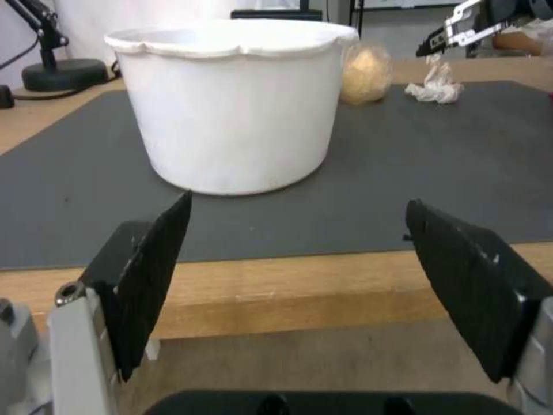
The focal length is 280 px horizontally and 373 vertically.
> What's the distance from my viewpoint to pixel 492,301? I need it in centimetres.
8.0
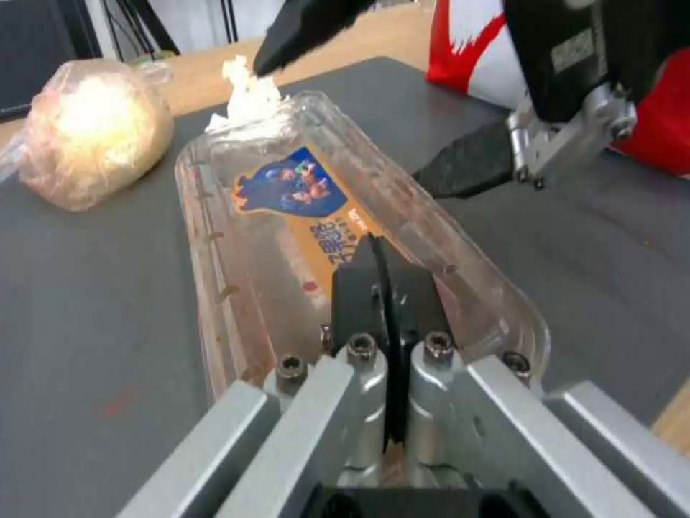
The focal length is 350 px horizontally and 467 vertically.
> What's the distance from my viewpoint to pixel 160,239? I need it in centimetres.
22.1
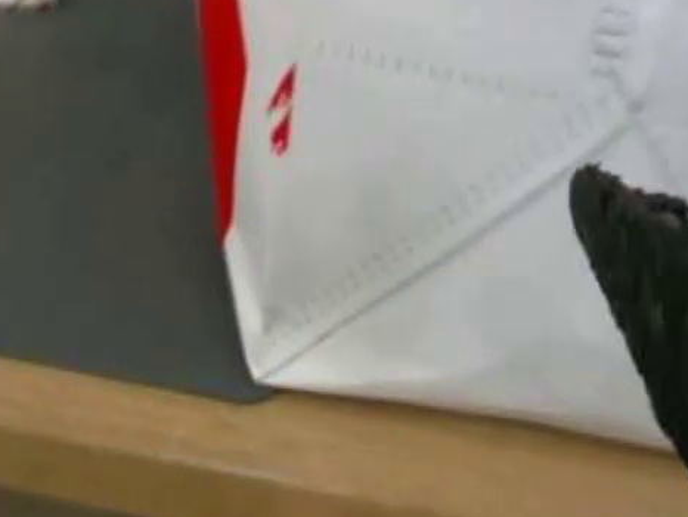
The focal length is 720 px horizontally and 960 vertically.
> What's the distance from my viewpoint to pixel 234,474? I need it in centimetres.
23.7
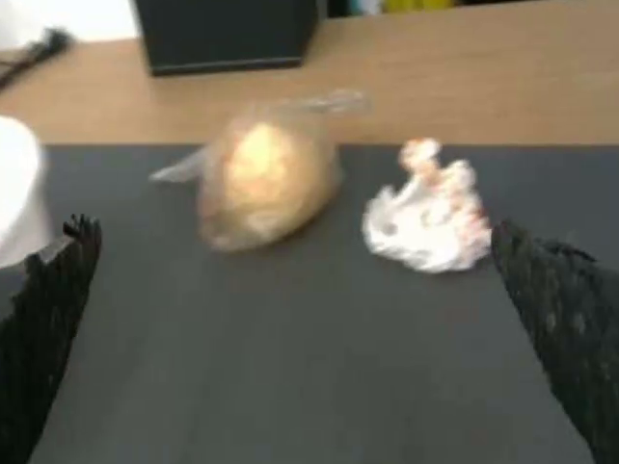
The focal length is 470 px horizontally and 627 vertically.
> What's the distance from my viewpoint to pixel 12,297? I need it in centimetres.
8.1
